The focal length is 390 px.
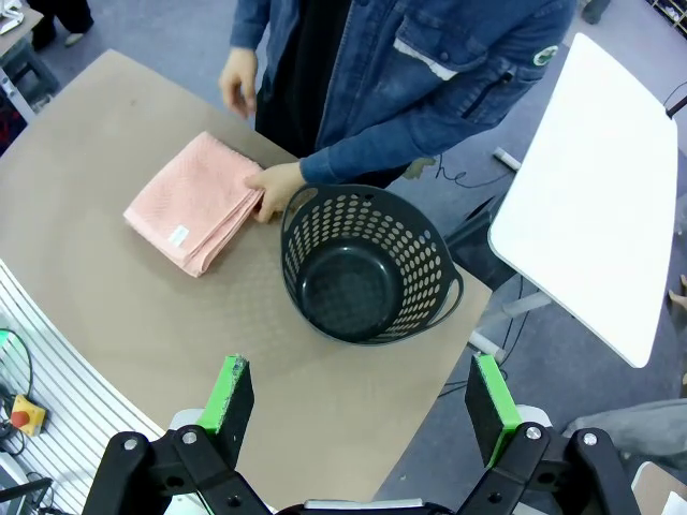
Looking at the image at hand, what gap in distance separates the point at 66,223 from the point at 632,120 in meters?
1.789

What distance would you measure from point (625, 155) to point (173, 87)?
1.376 m

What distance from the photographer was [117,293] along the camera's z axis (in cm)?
67.0

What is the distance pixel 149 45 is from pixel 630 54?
153.00 inches

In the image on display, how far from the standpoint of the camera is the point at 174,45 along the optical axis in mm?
1939

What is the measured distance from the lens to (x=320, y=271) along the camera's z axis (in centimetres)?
74.2

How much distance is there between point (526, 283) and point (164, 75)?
7.457ft

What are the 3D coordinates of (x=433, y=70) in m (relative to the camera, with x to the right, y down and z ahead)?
(0.123, -0.271, 0.484)

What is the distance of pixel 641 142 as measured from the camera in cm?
106.0

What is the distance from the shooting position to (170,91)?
817 millimetres

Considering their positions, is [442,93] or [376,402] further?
[376,402]

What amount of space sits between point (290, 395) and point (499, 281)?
120.1 centimetres

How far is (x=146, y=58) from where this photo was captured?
1886mm

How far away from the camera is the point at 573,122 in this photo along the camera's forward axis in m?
1.006

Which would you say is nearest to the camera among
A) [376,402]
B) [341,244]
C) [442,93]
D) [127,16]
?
[442,93]

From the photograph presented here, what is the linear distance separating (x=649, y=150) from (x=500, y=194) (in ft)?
2.129

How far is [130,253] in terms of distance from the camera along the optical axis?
2.283 feet

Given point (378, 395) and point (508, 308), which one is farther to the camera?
point (508, 308)

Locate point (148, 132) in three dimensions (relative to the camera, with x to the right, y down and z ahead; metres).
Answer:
(-0.452, -0.305, 0.778)

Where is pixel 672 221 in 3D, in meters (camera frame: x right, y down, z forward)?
(1.127, -0.149, 0.982)

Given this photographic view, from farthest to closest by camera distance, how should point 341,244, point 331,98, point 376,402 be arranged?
point 341,244
point 376,402
point 331,98

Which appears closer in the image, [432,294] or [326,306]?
[432,294]

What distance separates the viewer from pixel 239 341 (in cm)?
68.2
